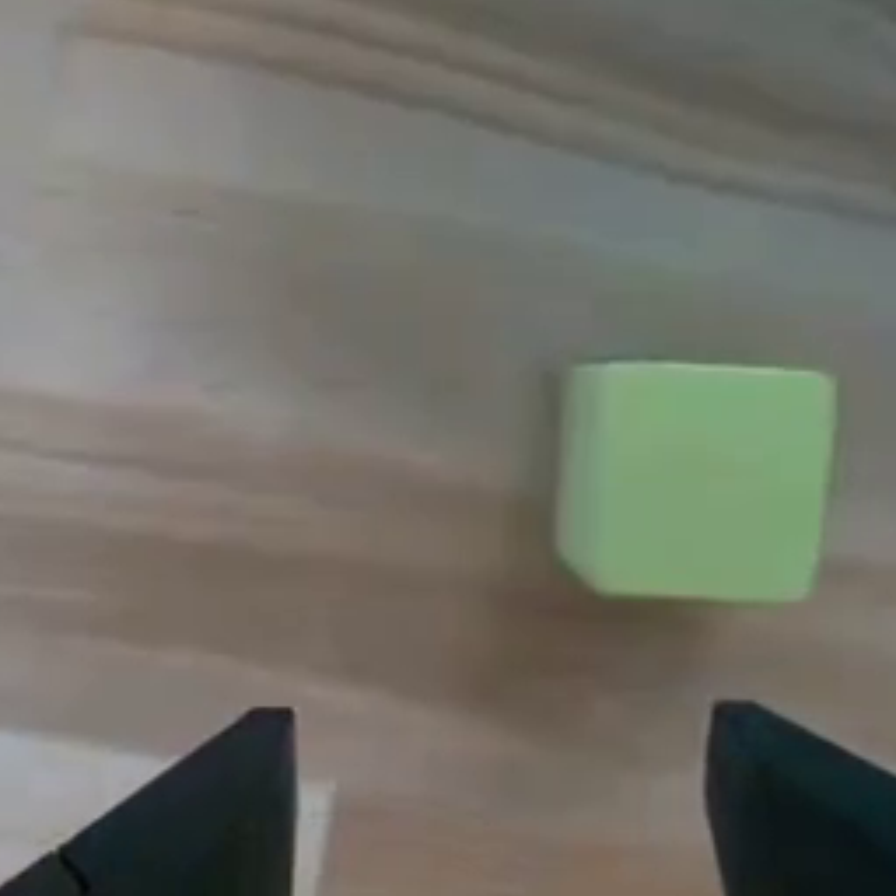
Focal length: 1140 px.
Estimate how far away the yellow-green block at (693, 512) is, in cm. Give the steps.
True size ≈ 2.9 cm
Edge pixels: (690, 596), (701, 365)
Size in pixels = √((701 − 690)² + (596 − 365)²) = 231 px
Distance from the camera = focal length × true size / size in pixels = 1140 × 2.9 / 231 = 14.3 cm
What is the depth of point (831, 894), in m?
0.080
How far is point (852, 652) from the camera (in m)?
0.182
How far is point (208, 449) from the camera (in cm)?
17.5
